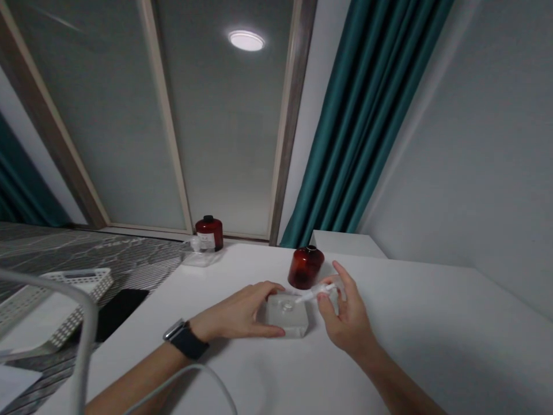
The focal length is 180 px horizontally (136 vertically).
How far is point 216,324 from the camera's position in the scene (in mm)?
276

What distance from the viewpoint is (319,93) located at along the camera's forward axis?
0.973m

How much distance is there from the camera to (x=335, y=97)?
88.1 centimetres

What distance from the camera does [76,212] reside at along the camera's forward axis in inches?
75.44

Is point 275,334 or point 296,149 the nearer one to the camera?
point 275,334

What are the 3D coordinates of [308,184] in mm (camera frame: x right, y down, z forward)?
(213, -197, 1177)

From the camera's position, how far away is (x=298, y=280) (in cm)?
44.0

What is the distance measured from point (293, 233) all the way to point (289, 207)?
0.281 meters

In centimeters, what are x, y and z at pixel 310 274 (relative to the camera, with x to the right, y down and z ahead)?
(8.4, 21.4, 42.8)

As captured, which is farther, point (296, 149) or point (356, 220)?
point (356, 220)

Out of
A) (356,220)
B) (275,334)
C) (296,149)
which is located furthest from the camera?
(356,220)

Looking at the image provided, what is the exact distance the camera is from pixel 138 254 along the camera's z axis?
805 millimetres

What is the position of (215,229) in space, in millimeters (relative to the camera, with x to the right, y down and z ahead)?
(-179, 87, 536)

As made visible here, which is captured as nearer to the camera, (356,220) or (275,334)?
(275,334)

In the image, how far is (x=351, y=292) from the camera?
0.247 metres

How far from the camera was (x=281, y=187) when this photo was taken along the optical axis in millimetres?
1338

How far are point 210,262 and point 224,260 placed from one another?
4.1 centimetres

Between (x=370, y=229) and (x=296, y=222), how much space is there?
56.6 cm

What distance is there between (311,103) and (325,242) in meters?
1.094

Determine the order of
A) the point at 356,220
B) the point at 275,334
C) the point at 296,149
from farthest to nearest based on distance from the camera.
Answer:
the point at 356,220
the point at 296,149
the point at 275,334

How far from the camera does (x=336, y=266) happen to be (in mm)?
264

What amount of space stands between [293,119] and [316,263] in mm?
1075

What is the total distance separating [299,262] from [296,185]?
91.2 centimetres
